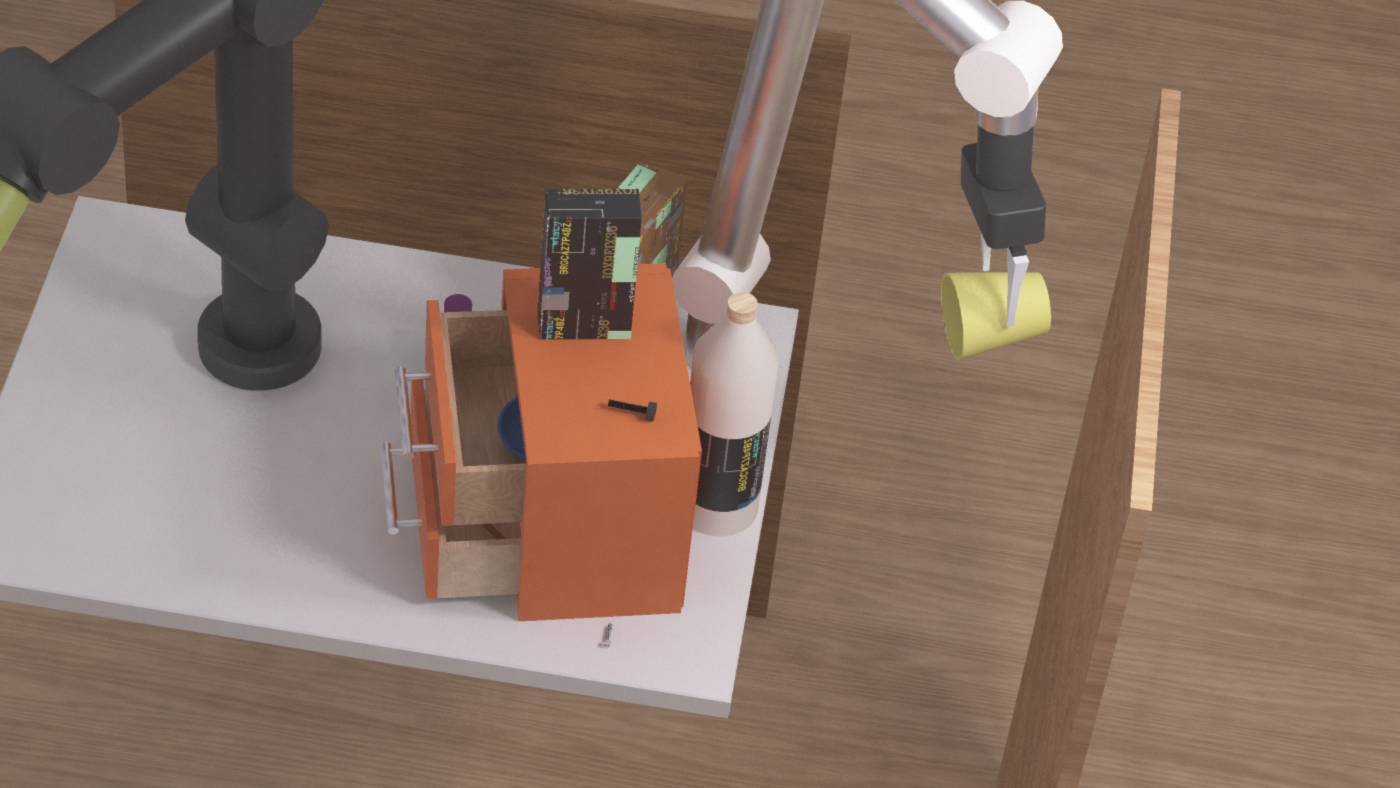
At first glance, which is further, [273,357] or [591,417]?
[273,357]

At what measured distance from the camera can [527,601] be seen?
3500 millimetres

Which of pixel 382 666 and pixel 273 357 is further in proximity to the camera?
pixel 382 666

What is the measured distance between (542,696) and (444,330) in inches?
42.84

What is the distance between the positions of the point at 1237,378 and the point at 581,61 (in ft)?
4.75

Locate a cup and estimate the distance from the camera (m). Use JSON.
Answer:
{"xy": [987, 311], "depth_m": 3.459}

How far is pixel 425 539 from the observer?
11.396 feet

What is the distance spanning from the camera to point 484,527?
141.03 inches

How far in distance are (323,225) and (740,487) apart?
20.57 inches

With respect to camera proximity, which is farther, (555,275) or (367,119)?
(367,119)

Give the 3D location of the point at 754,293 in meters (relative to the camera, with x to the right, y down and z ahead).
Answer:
(0.067, -0.123, 4.164)

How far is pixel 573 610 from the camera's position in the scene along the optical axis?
138.62 inches

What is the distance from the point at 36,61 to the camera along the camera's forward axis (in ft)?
10.78

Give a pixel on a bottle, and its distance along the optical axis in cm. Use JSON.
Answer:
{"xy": [732, 416], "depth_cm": 348.4}

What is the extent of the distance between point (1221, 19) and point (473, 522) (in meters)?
2.47

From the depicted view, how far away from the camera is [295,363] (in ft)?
12.14

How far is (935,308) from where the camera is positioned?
5.04 meters

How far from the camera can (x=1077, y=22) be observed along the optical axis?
5.50 meters

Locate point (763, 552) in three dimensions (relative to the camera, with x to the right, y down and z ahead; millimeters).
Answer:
(84, 210, 4511)
